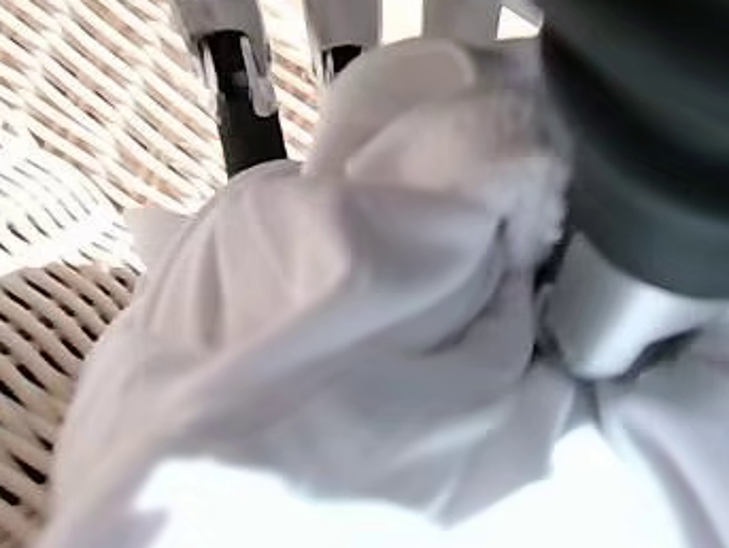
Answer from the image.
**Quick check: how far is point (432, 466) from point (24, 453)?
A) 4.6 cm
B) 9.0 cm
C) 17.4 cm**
B

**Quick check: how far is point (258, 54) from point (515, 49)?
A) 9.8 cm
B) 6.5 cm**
B

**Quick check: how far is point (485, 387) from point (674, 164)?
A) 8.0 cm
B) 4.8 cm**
B

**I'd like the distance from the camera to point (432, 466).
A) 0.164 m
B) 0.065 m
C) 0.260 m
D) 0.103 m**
D

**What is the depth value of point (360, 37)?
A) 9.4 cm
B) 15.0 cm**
B

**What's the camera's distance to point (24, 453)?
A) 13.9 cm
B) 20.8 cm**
A

